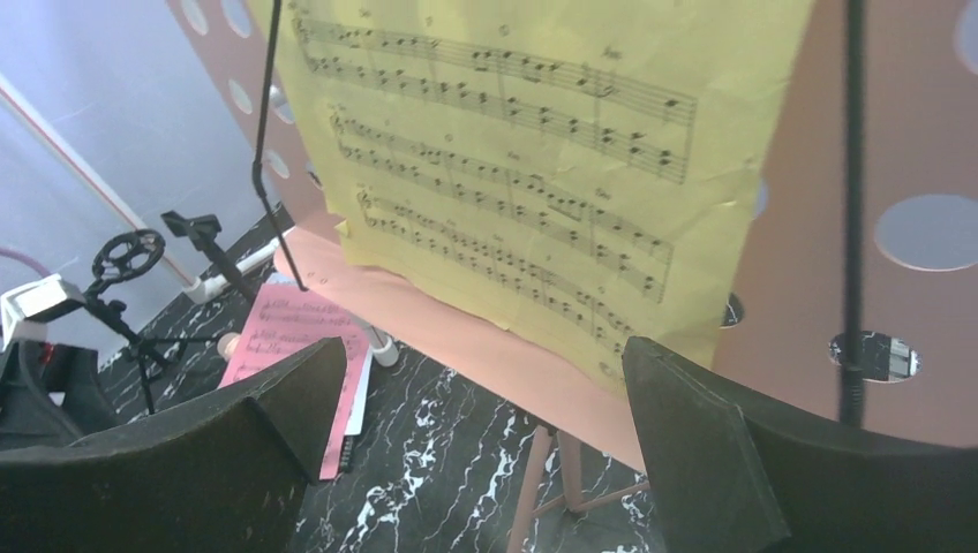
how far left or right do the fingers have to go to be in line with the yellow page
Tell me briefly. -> Looks like 1.6 cm right.
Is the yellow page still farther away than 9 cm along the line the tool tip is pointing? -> No
